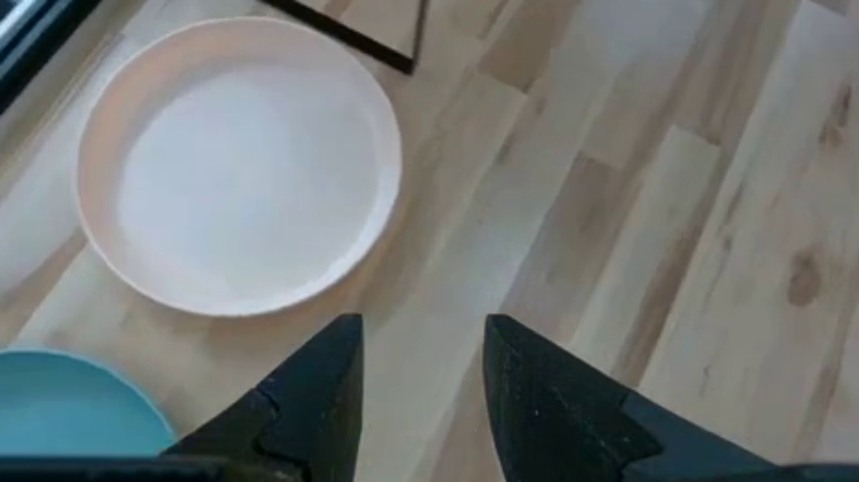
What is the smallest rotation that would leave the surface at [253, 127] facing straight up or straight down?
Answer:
0 deg
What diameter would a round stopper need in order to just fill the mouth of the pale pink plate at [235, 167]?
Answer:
0.18 metres
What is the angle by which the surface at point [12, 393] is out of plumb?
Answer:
69 deg
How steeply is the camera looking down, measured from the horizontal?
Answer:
71 deg
